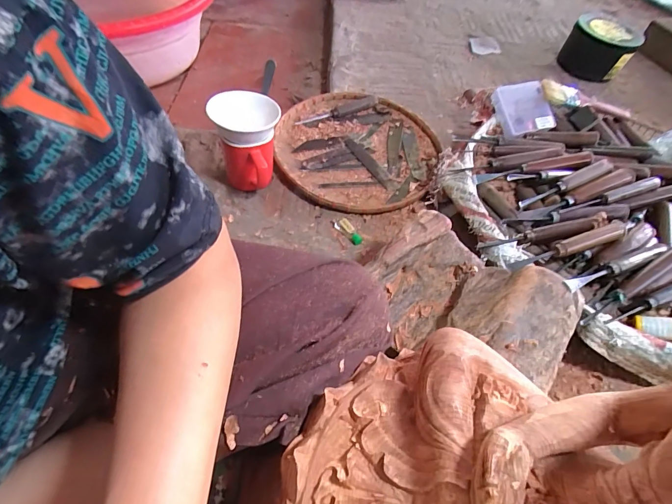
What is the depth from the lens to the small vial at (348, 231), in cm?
54.4
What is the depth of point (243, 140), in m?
0.514
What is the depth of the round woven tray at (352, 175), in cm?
65.4
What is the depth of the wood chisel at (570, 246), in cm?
44.1
